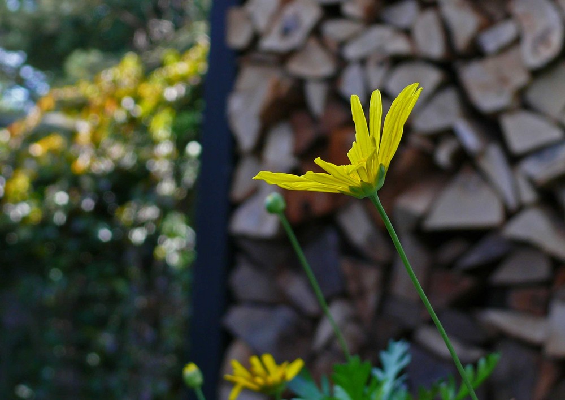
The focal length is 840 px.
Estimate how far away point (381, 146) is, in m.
0.260
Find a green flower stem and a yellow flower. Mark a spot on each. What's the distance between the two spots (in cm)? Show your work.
Green flower stem: at (313, 283), depth ~ 34.1 cm
Yellow flower: at (360, 152), depth ~ 26.7 cm
Gap across the image ~ 5.0 cm
Depth gap = 34.1 - 26.7 = 7.4 cm
Total distance = sqrt(gap across the image**2 + depth gap**2) = sqrt(5.0**2 + 7.4**2) = 8.9 cm
